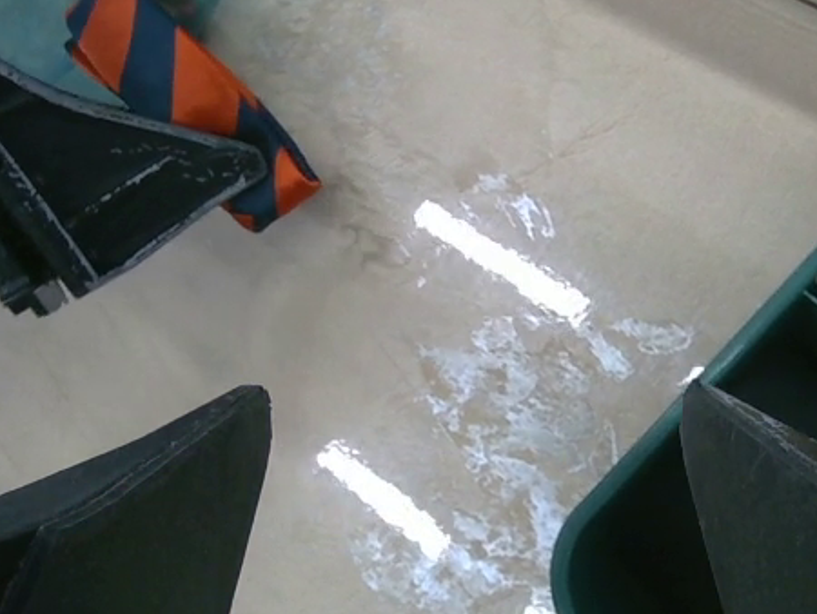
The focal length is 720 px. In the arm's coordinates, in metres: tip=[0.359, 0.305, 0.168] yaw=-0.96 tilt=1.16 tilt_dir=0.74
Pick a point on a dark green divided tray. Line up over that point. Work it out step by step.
Dark green divided tray: at (636, 600)
Where the gripper would land: (580, 452)
Offset right in the image ≈ 0.023 m
Offset up in the image ≈ -0.053 m
Image right, in the arm's axes = (cos(yaw), sin(yaw)) = (cos(-0.96), sin(-0.96)) = (0.574, -0.819)
Image up, in the arm's axes = (-sin(yaw), cos(yaw)) = (0.819, 0.574)
Move = offset right * image right + offset up * image up = 0.023 * (0.574, -0.819) + (-0.053) * (0.819, 0.574) = (-0.030, -0.049) m
Target = tip + move = (0.359, 0.305) + (-0.030, -0.049) = (0.329, 0.256) m
Distance to move = sqrt((-0.030)^2 + (-0.049)^2) = 0.057 m
Already lined up (within 0.02 m)? 0.057 >= 0.02, so no
